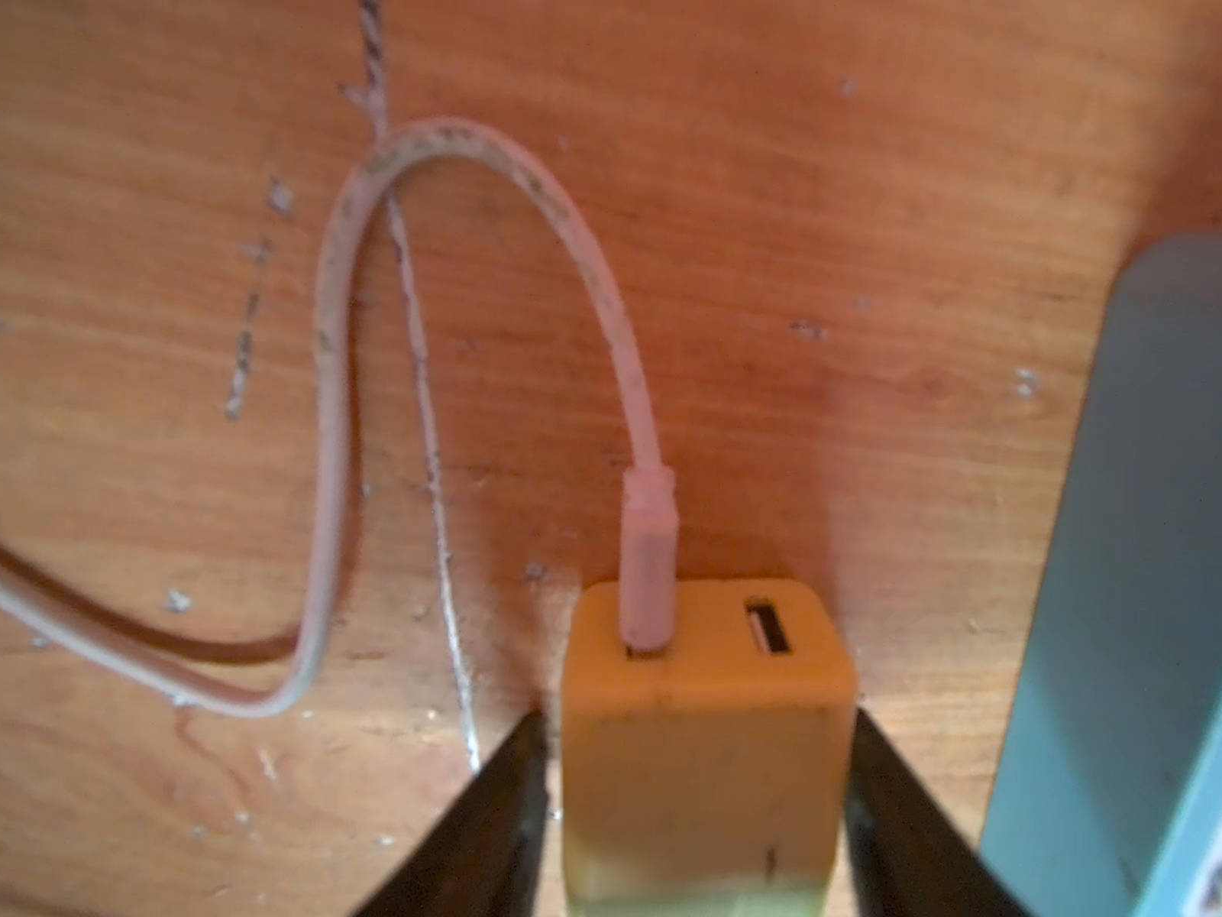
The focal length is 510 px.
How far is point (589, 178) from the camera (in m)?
0.07
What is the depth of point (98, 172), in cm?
6.2
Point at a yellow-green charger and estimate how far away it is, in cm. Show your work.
Pixel: (703, 787)
Endpoints: (558, 747), (851, 747)
Span in the image = 851 - 558 = 293 px
Real span ~ 4.0 cm
Distance from the camera = focal length * real span / span in the image = 510 * 4.0 / 293 = 7.0 cm
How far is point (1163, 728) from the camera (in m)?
0.07
